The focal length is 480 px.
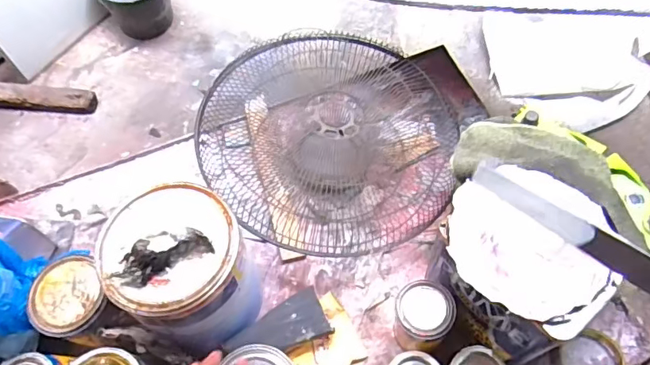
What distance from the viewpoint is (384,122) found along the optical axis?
0.881m

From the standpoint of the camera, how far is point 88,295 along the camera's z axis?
24.25 inches

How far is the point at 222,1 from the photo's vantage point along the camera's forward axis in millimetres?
2090

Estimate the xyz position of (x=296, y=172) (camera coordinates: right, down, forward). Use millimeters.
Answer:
(-47, -17, 813)

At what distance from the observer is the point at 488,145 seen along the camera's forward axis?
600mm

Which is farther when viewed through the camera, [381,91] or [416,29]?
[416,29]

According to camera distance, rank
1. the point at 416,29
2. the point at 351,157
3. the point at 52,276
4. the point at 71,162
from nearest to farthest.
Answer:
the point at 52,276 → the point at 351,157 → the point at 71,162 → the point at 416,29

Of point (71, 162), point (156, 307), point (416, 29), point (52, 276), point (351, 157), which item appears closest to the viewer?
point (156, 307)

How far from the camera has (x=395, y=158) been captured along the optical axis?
844 mm

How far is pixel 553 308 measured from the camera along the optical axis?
45.8 centimetres

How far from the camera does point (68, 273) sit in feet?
2.054

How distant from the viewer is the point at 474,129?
0.626m

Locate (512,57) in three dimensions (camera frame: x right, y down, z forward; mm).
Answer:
(708, -470, 1825)

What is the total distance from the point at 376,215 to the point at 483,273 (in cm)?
32.1

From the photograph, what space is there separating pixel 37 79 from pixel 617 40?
219.6 cm

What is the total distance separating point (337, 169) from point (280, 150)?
0.350 ft

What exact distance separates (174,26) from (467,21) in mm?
1206

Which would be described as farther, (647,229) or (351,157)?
(351,157)

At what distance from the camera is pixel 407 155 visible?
2.776ft

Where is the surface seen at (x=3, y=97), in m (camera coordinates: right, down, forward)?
(-1.170, -0.310, 1.759)

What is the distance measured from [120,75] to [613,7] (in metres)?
1.740

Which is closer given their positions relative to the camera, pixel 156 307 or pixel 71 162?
pixel 156 307

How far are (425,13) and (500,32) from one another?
11.99 inches
